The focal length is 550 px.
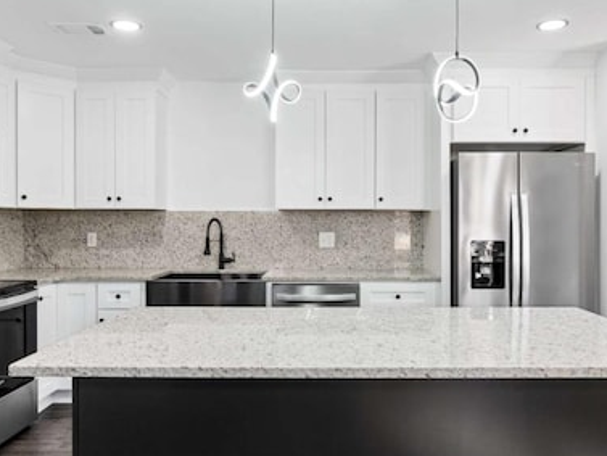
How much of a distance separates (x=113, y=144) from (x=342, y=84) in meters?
1.79

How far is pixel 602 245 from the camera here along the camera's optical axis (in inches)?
144

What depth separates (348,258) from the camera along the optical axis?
4.48 metres

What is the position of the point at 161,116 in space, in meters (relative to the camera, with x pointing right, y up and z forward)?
(-1.11, 0.87, 4.31)

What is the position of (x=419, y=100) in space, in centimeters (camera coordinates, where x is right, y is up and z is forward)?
(87, 96, 413)

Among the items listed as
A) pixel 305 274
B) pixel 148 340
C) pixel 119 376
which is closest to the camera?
pixel 119 376

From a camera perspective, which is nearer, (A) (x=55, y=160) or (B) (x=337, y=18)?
(B) (x=337, y=18)

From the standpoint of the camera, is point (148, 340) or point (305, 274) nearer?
point (148, 340)

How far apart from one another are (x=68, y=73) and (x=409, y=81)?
2564 millimetres

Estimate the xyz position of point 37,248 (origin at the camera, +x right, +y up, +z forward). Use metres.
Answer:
(-2.17, -0.17, 4.50)

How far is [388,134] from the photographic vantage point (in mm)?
4133

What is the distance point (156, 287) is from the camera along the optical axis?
12.6 feet

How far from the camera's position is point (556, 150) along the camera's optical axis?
4.11 metres

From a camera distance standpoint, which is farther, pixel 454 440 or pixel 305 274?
pixel 305 274

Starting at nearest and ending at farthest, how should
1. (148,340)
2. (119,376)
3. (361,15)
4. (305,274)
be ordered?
(119,376) < (148,340) < (361,15) < (305,274)

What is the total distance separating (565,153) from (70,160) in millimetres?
3489

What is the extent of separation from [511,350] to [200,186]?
337 centimetres

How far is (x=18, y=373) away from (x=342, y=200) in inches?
117

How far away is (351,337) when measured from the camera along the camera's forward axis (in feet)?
5.83

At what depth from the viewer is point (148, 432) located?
1.59 metres

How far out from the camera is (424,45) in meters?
3.54

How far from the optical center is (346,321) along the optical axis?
207 cm

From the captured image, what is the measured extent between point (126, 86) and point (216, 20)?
1321mm
